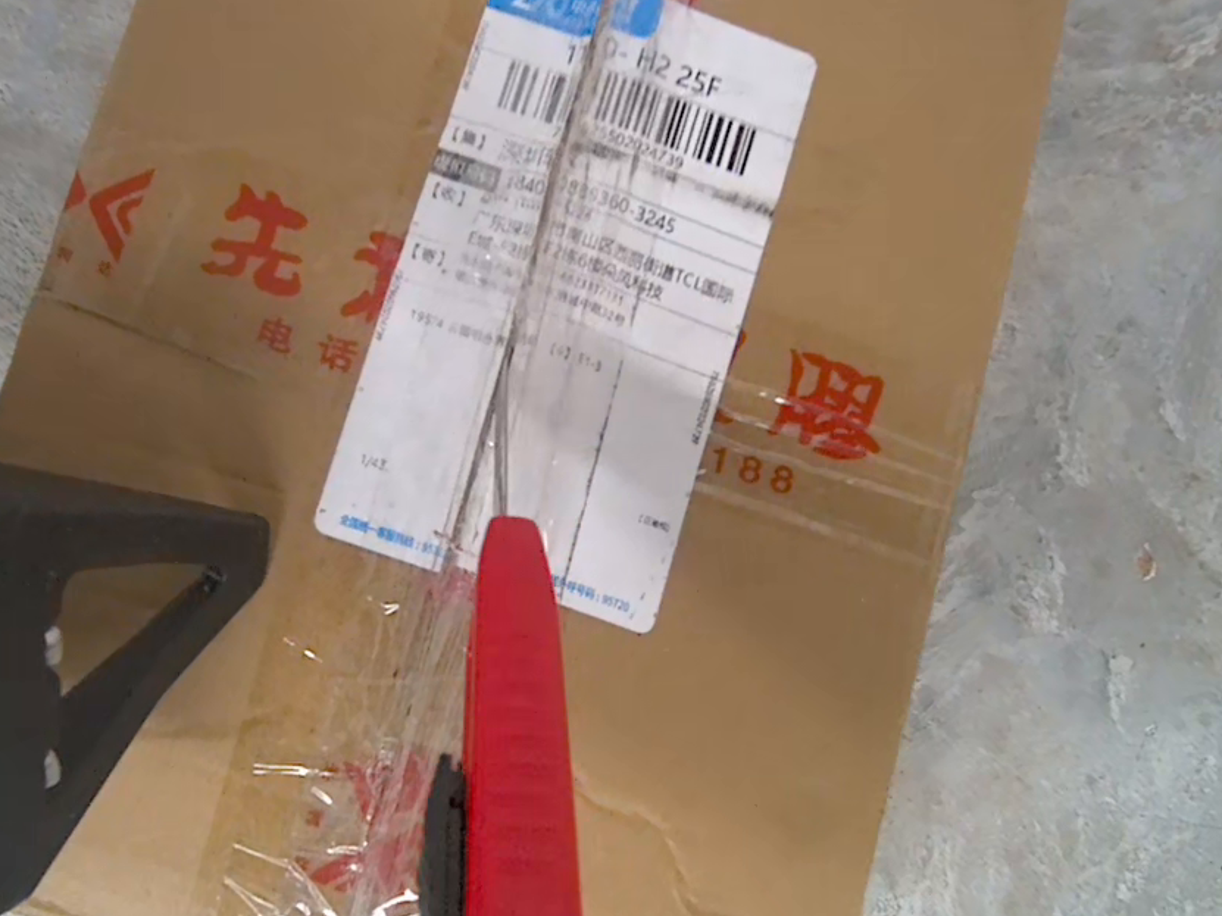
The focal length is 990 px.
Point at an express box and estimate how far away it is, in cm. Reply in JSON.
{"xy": [827, 331], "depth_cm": 22.2}
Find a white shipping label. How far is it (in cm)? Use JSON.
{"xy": [581, 315], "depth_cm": 21.7}
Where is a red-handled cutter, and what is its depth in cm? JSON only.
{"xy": [522, 762], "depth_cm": 10.8}
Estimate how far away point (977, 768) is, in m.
0.339
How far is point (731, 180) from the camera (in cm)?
22.3
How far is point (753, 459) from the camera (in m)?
0.218
